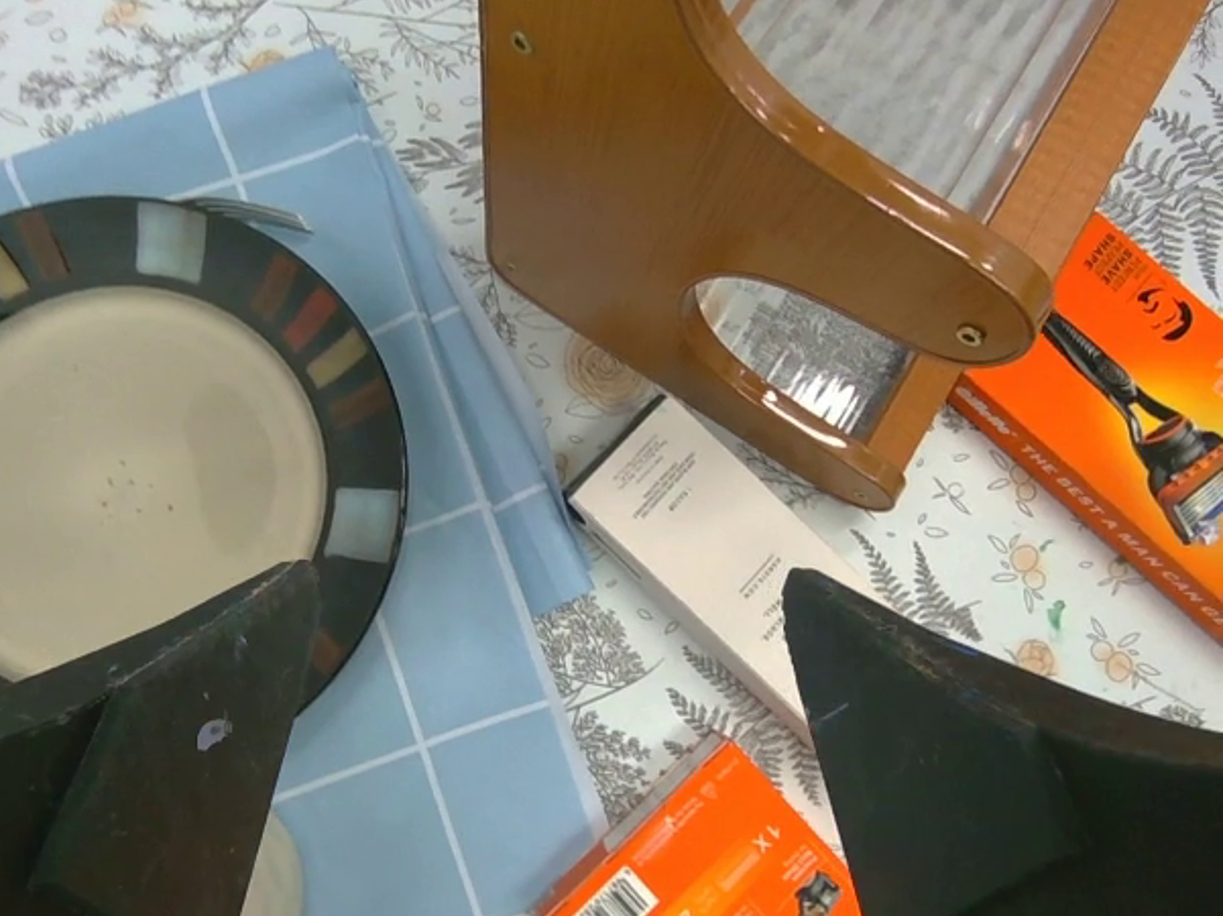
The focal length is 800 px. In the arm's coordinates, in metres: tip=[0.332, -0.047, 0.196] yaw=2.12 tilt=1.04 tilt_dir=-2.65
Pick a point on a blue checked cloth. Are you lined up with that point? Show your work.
Blue checked cloth: pixel (432, 666)
Where the gripper would land, going straight down: (514, 603)
Error right in the image ≈ -0.031 m
Error up in the image ≈ -0.024 m
Image right, in the arm's axes = (cos(yaw), sin(yaw)) = (cos(2.12), sin(2.12)) = (-0.522, 0.853)
Image up, in the arm's axes = (-sin(yaw), cos(yaw)) = (-0.853, -0.522)
Move = error right · image right + error up · image up = -0.031 · (-0.522, 0.853) + (-0.024) · (-0.853, -0.522) = (0.037, -0.014) m
New position = tip + move = (0.332, -0.047) + (0.037, -0.014) = (0.369, -0.061) m
Distance to move = √(0.037² + (-0.014)²) = 0.040 m
Lined up (within 0.02 m)? 0.040 ≥ 0.02, so no
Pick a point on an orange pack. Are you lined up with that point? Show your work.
Orange pack: pixel (715, 870)
Where the gripper would land, going straight down: (514, 603)
Error right in the image ≈ 0.074 m
Error up in the image ≈ -0.097 m
Image right, in the arm's axes = (cos(yaw), sin(yaw)) = (cos(2.12), sin(2.12)) = (-0.522, 0.853)
Image up, in the arm's axes = (-sin(yaw), cos(yaw)) = (-0.853, -0.522)
Move = error right · image right + error up · image up = 0.074 · (-0.522, 0.853) + (-0.097) · (-0.853, -0.522) = (0.044, 0.114) m
New position = tip + move = (0.332, -0.047) + (0.044, 0.114) = (0.376, 0.067) m
Distance to move = √(0.044² + 0.114²) = 0.122 m
Lined up (within 0.02 m)? 0.122 ≥ 0.02, so no
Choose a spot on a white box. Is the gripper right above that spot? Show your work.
White box: pixel (715, 530)
Where the gripper would land, going straight down: (514, 603)
Error right in the image ≈ 0.074 m
Error up in the image ≈ 0.027 m
Image right, in the arm's axes = (cos(yaw), sin(yaw)) = (cos(2.12), sin(2.12)) = (-0.522, 0.853)
Image up, in the arm's axes = (-sin(yaw), cos(yaw)) = (-0.853, -0.522)
Move = error right · image right + error up · image up = 0.074 · (-0.522, 0.853) + 0.027 · (-0.853, -0.522) = (-0.062, 0.049) m
New position = tip + move = (0.332, -0.047) + (-0.062, 0.049) = (0.270, 0.002) m
Distance to move = √((-0.062)² + 0.049²) = 0.079 m
Lined up (within 0.02 m)? 0.079 ≥ 0.02, so no
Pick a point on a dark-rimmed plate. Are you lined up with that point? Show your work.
Dark-rimmed plate: pixel (106, 442)
Where the gripper would land, going straight down: (514, 603)
Error right in the image ≈ -0.160 m
Error up in the image ≈ 0.060 m
Image right, in the arm's axes = (cos(yaw), sin(yaw)) = (cos(2.12), sin(2.12)) = (-0.522, 0.853)
Image up, in the arm's axes = (-sin(yaw), cos(yaw)) = (-0.853, -0.522)
Move = error right · image right + error up · image up = -0.160 · (-0.522, 0.853) + 0.060 · (-0.853, -0.522) = (0.032, -0.168) m
New position = tip + move = (0.332, -0.047) + (0.032, -0.168) = (0.364, -0.215) m
Distance to move = √(0.032² + (-0.168)²) = 0.171 m
Lined up (within 0.02 m)? 0.171 ≥ 0.02, so no
